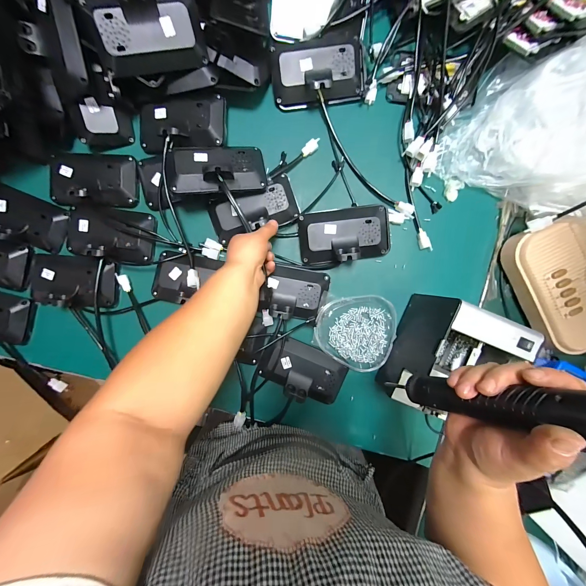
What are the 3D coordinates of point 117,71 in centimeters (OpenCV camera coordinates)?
(-26.9, -34.0, 39.0)

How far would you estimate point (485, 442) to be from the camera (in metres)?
0.221

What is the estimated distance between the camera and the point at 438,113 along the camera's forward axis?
44.6 cm

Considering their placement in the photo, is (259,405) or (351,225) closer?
(351,225)

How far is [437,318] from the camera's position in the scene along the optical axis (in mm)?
377

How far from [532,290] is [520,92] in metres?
0.322

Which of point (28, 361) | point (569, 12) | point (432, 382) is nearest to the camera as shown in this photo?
point (432, 382)

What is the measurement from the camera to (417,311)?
0.440m

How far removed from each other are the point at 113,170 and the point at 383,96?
514mm

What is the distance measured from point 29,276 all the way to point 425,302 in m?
0.729

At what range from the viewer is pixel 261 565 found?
0.184 metres

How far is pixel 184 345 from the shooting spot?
0.267 m

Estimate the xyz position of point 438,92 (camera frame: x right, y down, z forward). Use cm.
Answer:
(25.3, -34.9, 44.2)

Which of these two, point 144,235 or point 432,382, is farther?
point 144,235

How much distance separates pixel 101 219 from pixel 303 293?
1.290 ft

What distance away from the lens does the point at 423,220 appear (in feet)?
1.561

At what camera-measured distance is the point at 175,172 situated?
1.330 feet

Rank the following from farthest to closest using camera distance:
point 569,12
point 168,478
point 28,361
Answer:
point 28,361 → point 569,12 → point 168,478

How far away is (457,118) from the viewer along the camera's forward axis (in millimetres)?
464

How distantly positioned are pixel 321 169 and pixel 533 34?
1.272 ft

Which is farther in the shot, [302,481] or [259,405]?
[259,405]

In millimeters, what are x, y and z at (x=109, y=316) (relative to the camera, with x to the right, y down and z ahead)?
(-358, 45, 494)

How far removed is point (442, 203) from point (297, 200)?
0.884ft
